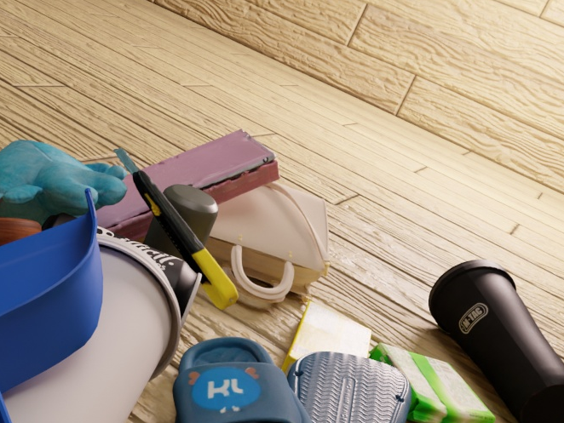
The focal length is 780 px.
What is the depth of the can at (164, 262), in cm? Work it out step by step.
Opposite edges: (49, 217), (187, 313)
True span across the line of sight: about 15.1 cm
Span in the image = sqrt((187 - 49)^2 + (313 - 217)^2) = 168 px
Depth = focal length * true span / span in the image = 780 * 15.1 / 168 = 70.1 cm
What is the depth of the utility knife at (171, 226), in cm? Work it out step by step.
Opposite edges: (121, 148), (231, 305)
True span across the line of sight: about 18.3 cm
Span in the image = sqrt((231 - 121)^2 + (305 - 148)^2) = 192 px
Depth = focal length * true span / span in the image = 780 * 18.3 / 192 = 74.3 cm
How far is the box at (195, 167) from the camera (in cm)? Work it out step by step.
Opposite edges: (98, 223), (269, 148)
True span across the line of sight: about 21.0 cm
Span in the image = sqrt((269 - 98)^2 + (223 - 148)^2) = 187 px
Depth = focal length * true span / span in the image = 780 * 21.0 / 187 = 87.6 cm
